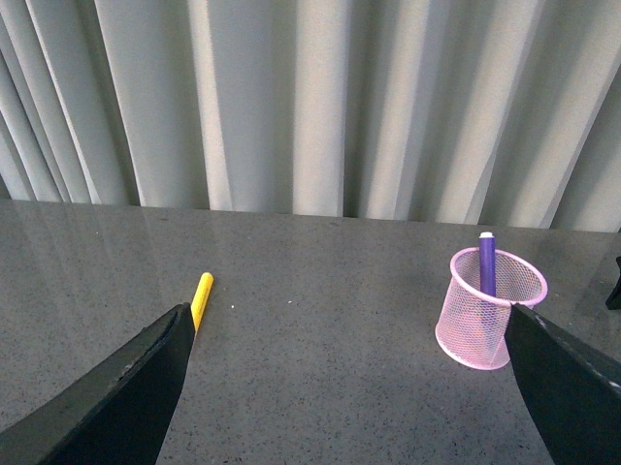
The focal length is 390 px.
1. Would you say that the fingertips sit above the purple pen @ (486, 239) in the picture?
no
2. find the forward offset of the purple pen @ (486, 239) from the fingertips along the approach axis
26.4 centimeters
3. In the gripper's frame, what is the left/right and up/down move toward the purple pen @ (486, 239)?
right: 17.2 centimeters, down: 12.9 centimeters
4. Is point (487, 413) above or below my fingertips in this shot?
below
